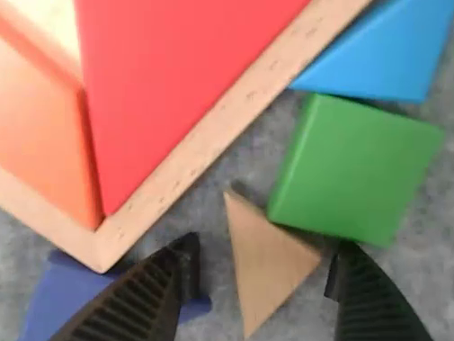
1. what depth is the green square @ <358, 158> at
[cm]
11 cm
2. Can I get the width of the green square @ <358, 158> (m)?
0.04 m
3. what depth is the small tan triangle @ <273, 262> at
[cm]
12 cm
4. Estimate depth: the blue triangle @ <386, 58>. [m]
0.10 m
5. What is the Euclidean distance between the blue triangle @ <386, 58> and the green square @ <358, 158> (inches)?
1 in
